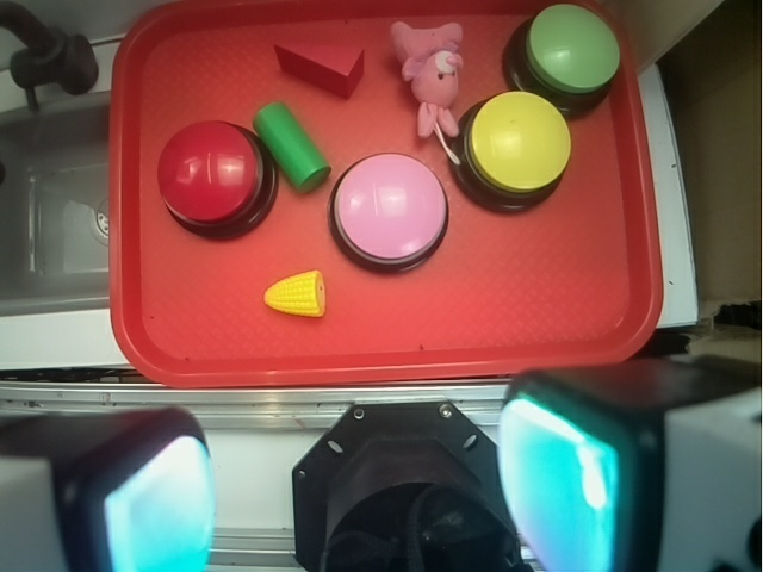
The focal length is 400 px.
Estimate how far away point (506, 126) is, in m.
0.266
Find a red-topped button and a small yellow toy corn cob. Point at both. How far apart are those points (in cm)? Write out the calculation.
Red-topped button: pixel (215, 178), depth ≈ 26.3 cm
Small yellow toy corn cob: pixel (298, 293), depth ≈ 27.1 cm
Difference in the image plane ≈ 9.6 cm
Depth difference = 27.1 - 26.3 = 0.8 cm
Distance = √(difference in the image plane² + depth difference²) = √(9.6² + 0.8²) = 9.6 cm
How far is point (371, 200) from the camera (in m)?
0.270
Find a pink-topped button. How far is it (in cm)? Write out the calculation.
Position in the image: (391, 210)
Edges: (329, 212), (447, 212)
Size in the image = 447 - 329 = 118 px
Actual size ≈ 8.3 cm
Depth = focal length · actual size / size in the image = 400 · 8.3 / 118 = 28.1 cm
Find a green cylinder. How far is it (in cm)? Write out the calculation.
Position in the image: (290, 145)
Edges: (262, 107), (318, 185)
Size in the image = √((318 - 262)² + (185 - 107)²) = 96 px
Actual size ≈ 6.5 cm
Depth = focal length · actual size / size in the image = 400 · 6.5 / 96 = 27.1 cm
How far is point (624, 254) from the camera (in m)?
0.296
